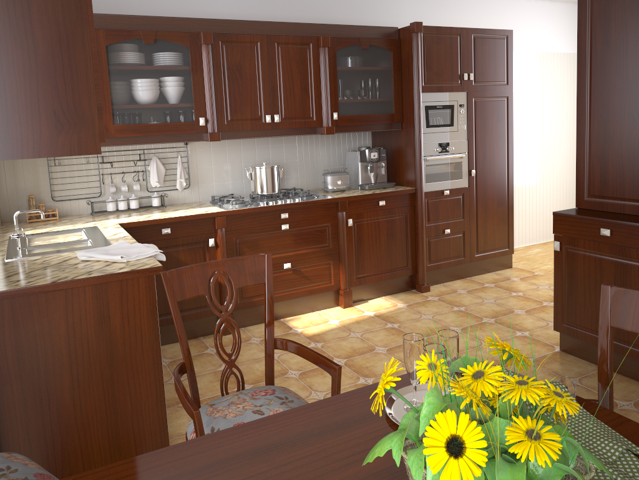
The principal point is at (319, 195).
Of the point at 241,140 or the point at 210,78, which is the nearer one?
the point at 210,78

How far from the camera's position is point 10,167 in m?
3.48

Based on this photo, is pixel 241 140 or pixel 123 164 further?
pixel 241 140

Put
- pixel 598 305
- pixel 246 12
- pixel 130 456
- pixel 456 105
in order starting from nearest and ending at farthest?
1. pixel 130 456
2. pixel 598 305
3. pixel 246 12
4. pixel 456 105

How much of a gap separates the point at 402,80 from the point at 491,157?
103 centimetres

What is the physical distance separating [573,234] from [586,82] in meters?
0.80

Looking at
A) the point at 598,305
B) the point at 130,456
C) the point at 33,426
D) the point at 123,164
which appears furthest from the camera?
the point at 123,164

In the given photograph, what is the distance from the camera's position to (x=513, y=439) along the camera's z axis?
680 millimetres

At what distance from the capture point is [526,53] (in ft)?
17.9

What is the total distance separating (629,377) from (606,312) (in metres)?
1.89

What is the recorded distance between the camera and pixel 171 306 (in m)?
1.52

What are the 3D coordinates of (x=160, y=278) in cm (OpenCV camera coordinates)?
(-98, 51, 339)

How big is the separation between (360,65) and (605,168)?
1870 mm

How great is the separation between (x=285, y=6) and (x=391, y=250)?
203cm

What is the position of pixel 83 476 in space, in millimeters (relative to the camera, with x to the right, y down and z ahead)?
(-398, 472, 929)

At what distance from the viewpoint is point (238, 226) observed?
3.60 m

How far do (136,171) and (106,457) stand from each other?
2.10m

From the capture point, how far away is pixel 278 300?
12.4ft

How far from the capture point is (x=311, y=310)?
12.9 ft

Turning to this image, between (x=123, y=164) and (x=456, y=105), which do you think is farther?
(x=456, y=105)

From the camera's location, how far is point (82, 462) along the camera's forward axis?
207cm

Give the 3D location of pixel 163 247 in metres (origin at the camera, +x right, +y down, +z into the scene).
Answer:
(-0.96, 0.32, 3.40)

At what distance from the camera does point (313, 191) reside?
3971mm
